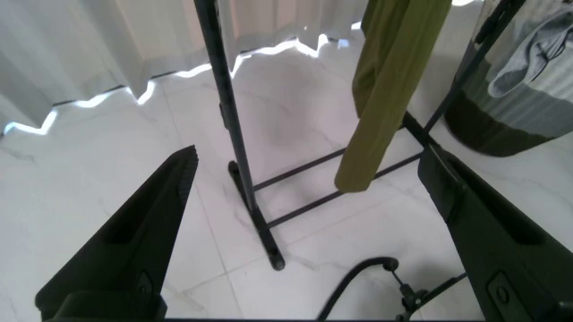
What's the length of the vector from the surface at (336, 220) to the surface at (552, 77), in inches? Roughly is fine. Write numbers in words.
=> twenty-nine inches
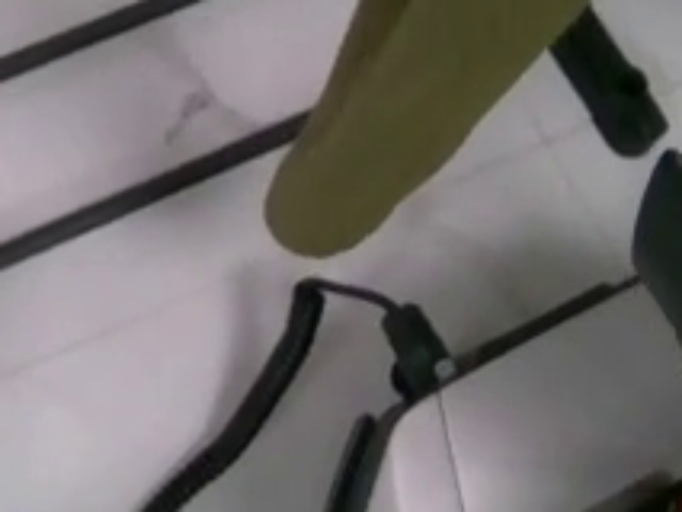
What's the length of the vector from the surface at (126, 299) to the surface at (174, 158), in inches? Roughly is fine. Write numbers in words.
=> five inches
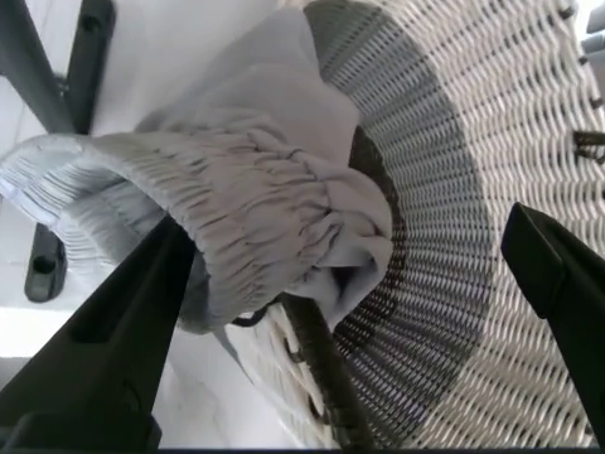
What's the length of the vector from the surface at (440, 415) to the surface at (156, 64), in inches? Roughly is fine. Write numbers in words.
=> twenty-three inches
